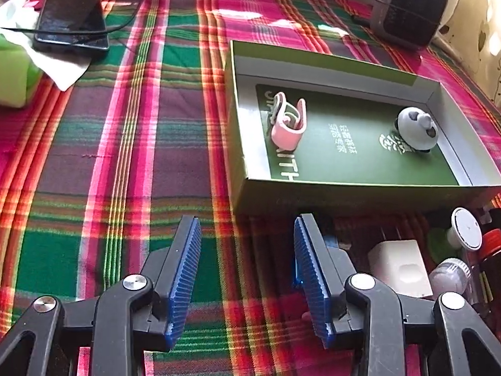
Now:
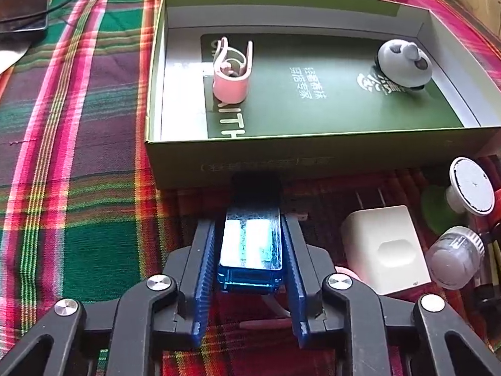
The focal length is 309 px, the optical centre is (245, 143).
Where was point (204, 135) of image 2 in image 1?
[269, 174]
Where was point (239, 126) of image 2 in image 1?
[294, 170]
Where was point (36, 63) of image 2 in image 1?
[100, 82]
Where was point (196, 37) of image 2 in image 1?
[252, 85]
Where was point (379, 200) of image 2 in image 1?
[396, 235]
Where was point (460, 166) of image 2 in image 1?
[459, 214]
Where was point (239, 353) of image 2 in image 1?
[298, 343]
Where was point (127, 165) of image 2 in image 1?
[204, 191]
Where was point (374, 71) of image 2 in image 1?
[392, 133]
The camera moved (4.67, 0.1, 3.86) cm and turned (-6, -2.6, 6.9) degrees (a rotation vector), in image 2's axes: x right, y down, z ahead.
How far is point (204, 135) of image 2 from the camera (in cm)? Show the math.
In image 1: (269, 174)
Lens distortion: small
With the camera's turn undone = (269, 174) rotated by (6, 2.6, -6.9) degrees = (285, 138)
Disparity in x = 285 - 204 = 81 px
Pixels from centre = 285 - 245 = 40 px
Depth = (focal length * move right - pixels from centre * move ahead) / disparity = (309 * 4.67 - 40 * 3.86) / 81 = (1443.03 - 154.4) / 81 = 1288.63 / 81 = 15.9 cm
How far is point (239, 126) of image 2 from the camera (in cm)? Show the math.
In image 1: (294, 170)
Lens distortion: small
With the camera's turn undone = (294, 170) rotated by (6, 2.6, -6.9) degrees = (309, 131)
Disparity in x = 309 - 239 = 70 px
Pixels from centre = 309 - 245 = 64 px
Depth = (focal length * move right - pixels from centre * move ahead) / disparity = (309 * 4.67 - 64 * 3.86) / 70 = (1443.03 - 247.04) / 70 = 1195.99 / 70 = 17.1 cm
